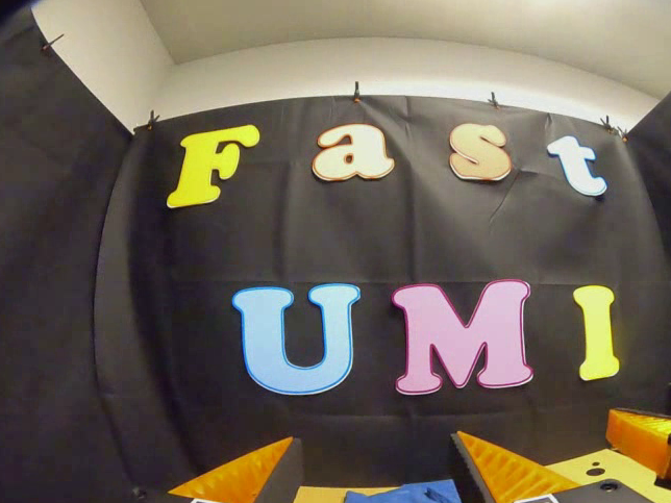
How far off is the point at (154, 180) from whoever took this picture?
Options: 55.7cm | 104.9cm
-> 104.9cm
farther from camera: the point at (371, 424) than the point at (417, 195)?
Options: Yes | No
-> No
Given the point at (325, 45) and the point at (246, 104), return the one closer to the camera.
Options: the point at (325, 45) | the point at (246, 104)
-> the point at (246, 104)
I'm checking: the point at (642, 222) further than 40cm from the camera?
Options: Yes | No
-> Yes
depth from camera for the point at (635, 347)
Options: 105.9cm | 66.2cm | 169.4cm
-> 66.2cm
